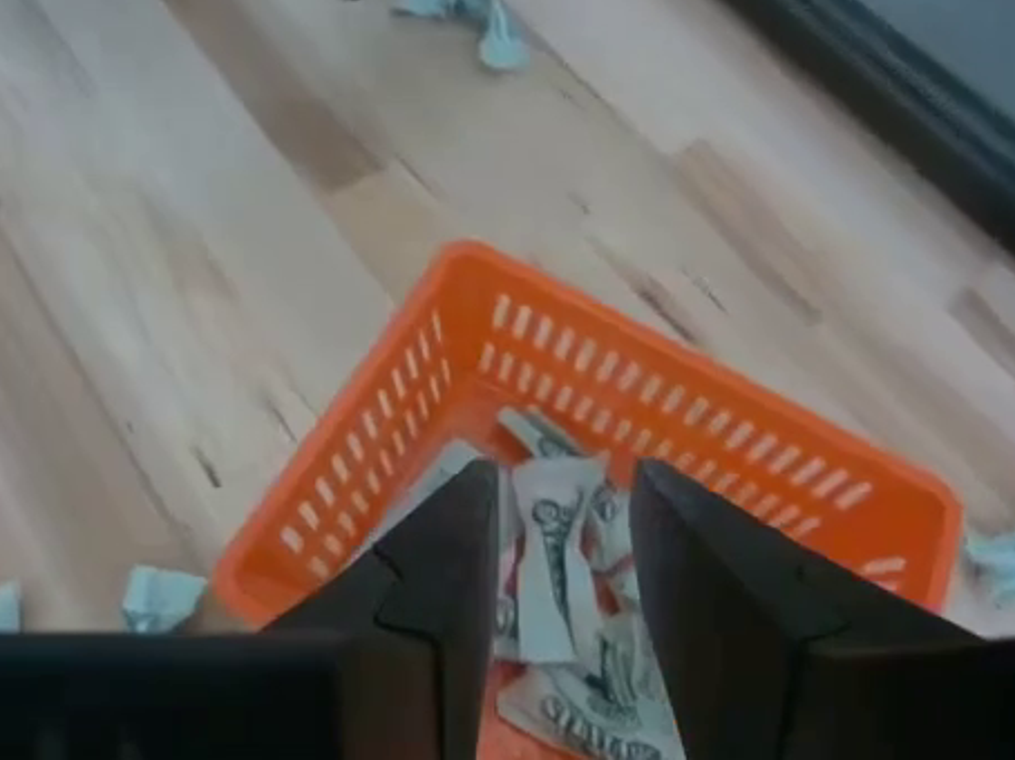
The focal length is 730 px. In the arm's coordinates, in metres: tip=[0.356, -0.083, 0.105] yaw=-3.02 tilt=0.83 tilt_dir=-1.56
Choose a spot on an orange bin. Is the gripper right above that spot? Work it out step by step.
Orange bin: pixel (676, 381)
Where the gripper would land: (485, 604)
Offset right in the image ~ 0.048 m
Offset up in the image ~ 0.053 m
Image right, in the arm's axes = (cos(yaw), sin(yaw)) = (cos(-3.02), sin(-3.02)) = (-0.993, -0.121)
Image up, in the arm's axes = (-sin(yaw), cos(yaw)) = (0.121, -0.993)
Move = offset right * image right + offset up * image up = 0.048 * (-0.993, -0.121) + 0.053 * (0.121, -0.993) = (-0.041, -0.058) m
New position = tip + move = (0.356, -0.083) + (-0.041, -0.058) = (0.315, -0.141) m
Distance to move = sqrt((-0.041)**2 + (-0.058)**2) = 0.071 m
Lined up (within 0.02 m)? 0.071 >= 0.02, so no
